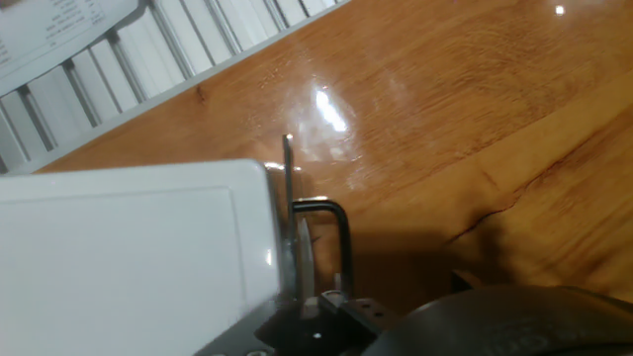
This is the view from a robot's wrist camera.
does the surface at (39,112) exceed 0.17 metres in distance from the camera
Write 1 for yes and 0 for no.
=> 1
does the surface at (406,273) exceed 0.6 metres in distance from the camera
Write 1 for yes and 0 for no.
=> 0
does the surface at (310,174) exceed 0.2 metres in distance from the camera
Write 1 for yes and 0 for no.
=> 1
